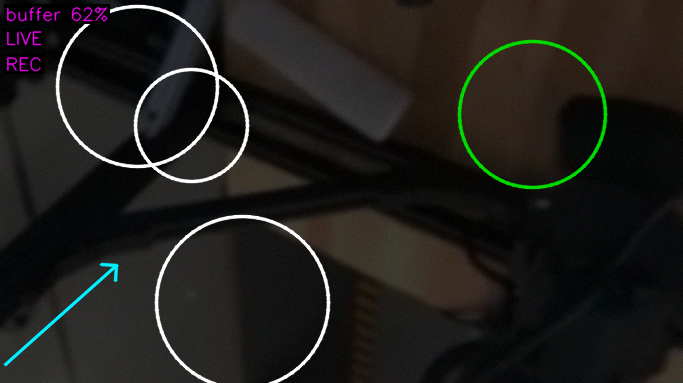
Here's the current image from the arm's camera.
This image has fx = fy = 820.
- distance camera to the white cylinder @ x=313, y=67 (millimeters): 671
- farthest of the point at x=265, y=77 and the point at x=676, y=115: point at x=265, y=77
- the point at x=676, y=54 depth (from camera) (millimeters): 569
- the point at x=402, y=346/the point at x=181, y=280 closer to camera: point at x=402, y=346
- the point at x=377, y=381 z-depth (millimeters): 2660
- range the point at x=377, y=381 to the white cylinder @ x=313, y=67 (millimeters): 2105
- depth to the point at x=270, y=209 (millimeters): 681
